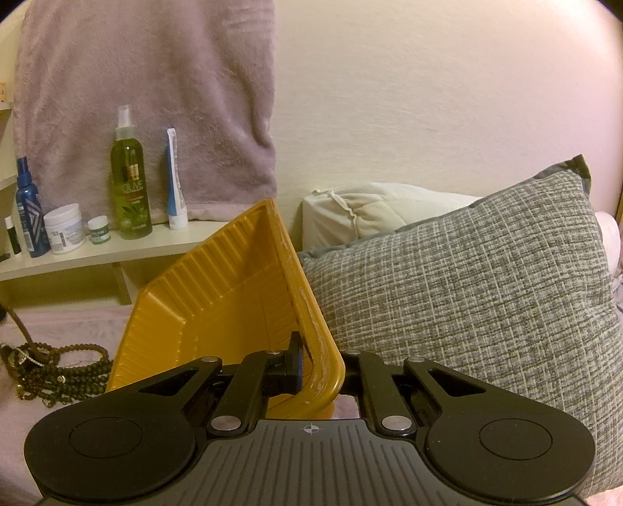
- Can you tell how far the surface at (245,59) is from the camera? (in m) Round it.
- It's 0.30m away.
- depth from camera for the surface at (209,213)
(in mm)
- Roughly 389mm.
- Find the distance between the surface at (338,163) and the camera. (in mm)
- It's 465mm away.
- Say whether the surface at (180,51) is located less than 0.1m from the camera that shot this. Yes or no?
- no
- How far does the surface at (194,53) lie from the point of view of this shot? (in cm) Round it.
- It's 28cm away.
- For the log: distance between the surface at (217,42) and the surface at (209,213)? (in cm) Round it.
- Straight line: 24cm.
